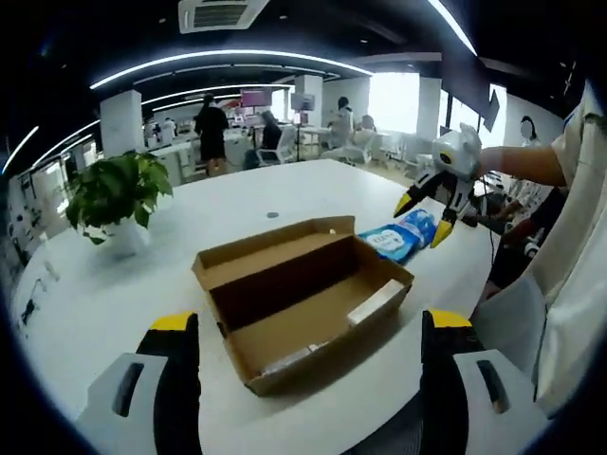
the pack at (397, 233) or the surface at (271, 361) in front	surface at (271, 361)
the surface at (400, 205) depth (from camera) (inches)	12.2
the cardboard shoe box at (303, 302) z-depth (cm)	35.1
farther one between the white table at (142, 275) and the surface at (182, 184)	surface at (182, 184)
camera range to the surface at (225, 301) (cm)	27.7
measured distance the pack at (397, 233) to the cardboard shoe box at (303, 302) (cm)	32.0
